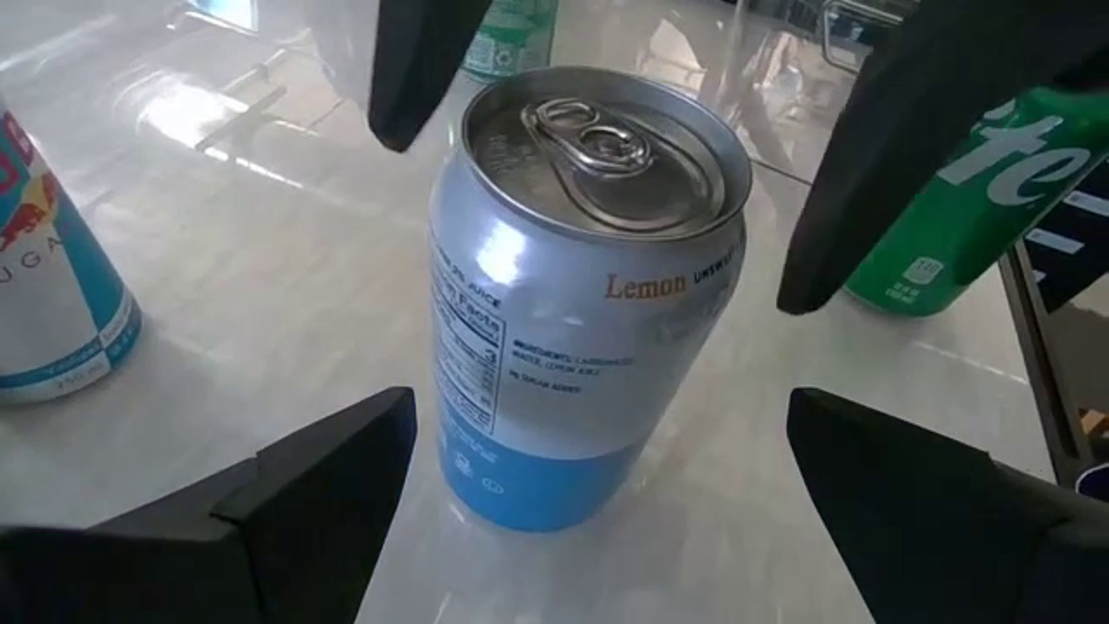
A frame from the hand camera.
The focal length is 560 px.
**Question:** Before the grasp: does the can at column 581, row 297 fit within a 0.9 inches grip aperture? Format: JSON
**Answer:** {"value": false}

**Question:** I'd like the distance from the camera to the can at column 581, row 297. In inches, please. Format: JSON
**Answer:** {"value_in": 3.7}

